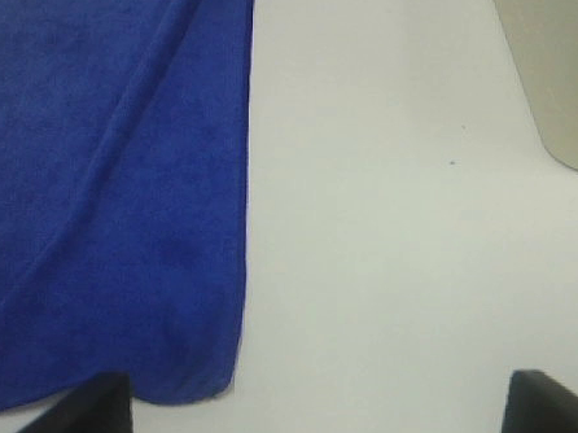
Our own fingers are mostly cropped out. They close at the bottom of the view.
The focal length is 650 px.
* **TCP delta to the towel at 75,91:** 16.3 centimeters to the left, 1.2 centimeters up, 37.4 centimeters forward
